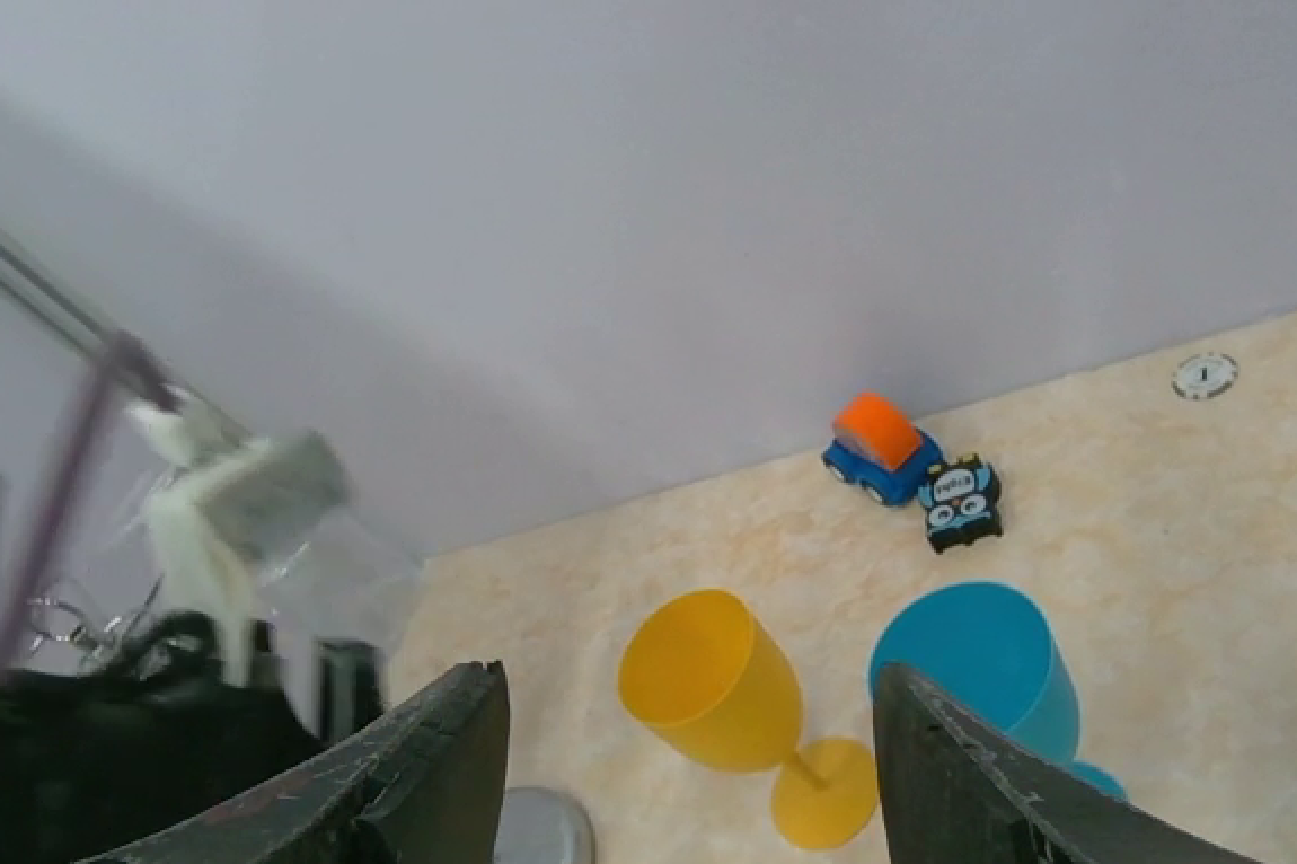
If the image is read out row by row starting from the top, is the yellow goblet reached before the toy car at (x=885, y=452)?
[A] no [B] yes
Answer: A
Once the picture is rotated 180 degrees, which would have the smaller top-origin y pixel value, the toy car or the yellow goblet?
[A] the toy car [B] the yellow goblet
Answer: B
